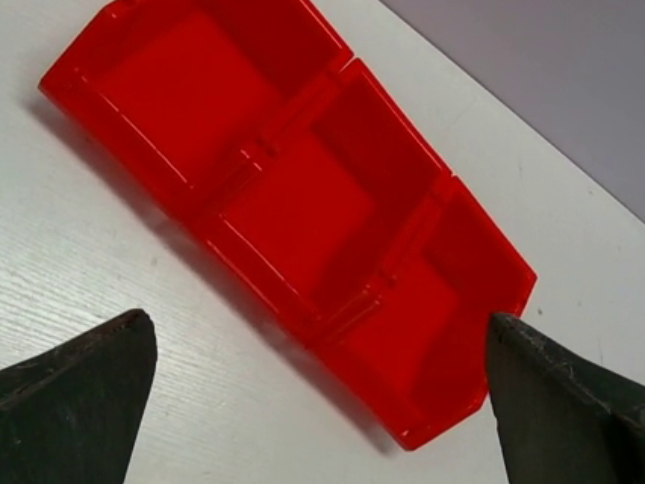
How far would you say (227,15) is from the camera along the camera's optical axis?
18.42 inches

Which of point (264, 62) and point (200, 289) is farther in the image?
point (264, 62)

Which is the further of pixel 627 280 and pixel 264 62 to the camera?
pixel 627 280

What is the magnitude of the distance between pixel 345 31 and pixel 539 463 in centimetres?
51.9

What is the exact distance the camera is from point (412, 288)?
52.3cm

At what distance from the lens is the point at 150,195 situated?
0.393 meters

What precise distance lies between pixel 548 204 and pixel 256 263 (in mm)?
414

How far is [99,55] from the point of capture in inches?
14.86

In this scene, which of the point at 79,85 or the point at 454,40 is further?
the point at 454,40

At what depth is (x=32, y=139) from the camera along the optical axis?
1.254ft

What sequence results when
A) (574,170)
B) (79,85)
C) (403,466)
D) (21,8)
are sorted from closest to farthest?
(79,85) → (21,8) → (403,466) → (574,170)

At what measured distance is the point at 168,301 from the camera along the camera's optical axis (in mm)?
403

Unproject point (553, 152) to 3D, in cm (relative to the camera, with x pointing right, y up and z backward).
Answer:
(27.8, 10.8, -70.9)

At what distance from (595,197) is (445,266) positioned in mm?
321

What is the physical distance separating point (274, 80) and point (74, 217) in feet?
0.652

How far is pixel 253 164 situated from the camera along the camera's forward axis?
0.377 metres

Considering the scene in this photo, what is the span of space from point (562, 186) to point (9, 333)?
1.967 ft

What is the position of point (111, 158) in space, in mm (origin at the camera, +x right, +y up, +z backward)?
(-143, 57, -407)

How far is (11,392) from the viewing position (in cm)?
9.2

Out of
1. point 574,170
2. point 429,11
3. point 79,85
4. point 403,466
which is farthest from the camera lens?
point 574,170

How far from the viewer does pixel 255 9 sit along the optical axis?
1.485 ft

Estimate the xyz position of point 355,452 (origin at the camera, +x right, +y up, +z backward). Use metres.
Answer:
(0.025, -0.162, -0.451)
